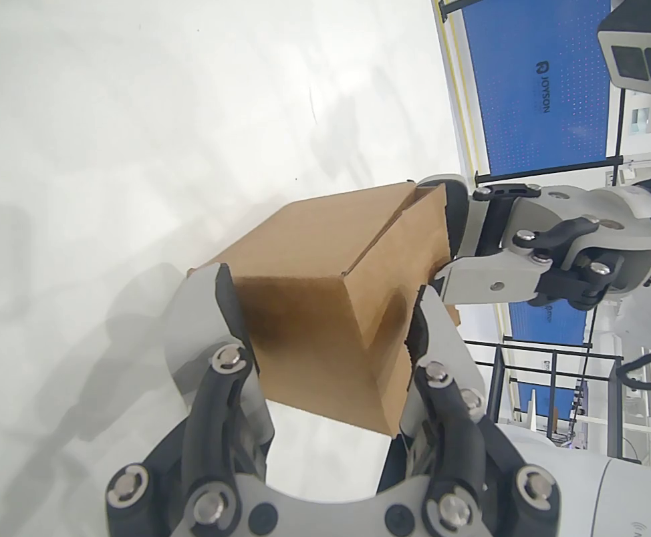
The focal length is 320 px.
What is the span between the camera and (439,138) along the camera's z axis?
46.1cm

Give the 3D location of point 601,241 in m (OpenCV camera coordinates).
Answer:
(0.132, -0.013, 0.145)

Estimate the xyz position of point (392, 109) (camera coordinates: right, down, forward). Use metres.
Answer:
(0.066, -0.156, 0.323)

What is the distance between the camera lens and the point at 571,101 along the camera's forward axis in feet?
7.804

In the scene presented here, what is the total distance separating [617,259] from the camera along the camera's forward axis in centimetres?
14.3

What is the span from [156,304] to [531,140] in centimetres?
337.4

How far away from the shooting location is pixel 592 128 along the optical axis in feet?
8.015

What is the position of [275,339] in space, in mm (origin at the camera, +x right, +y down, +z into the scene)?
(-20, 28, 125)

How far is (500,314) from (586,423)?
1.700m

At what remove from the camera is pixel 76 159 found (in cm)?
10.9

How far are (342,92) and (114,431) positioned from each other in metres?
0.252

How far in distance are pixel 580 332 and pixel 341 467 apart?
15.768 feet

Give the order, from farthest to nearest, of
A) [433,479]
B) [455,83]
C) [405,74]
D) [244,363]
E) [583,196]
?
[455,83] → [405,74] → [583,196] → [244,363] → [433,479]

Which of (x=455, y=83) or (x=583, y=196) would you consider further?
(x=455, y=83)

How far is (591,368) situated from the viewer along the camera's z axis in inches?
117.44

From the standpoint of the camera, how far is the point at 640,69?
130 millimetres

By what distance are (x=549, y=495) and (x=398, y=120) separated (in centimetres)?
34.3

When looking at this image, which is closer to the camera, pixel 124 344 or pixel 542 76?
pixel 124 344

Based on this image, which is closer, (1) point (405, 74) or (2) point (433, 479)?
(2) point (433, 479)

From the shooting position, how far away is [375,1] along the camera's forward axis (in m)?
0.293

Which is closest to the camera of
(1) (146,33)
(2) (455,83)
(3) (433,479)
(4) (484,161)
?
(3) (433,479)

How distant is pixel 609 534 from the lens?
0.906ft

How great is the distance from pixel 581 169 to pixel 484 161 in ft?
2.647
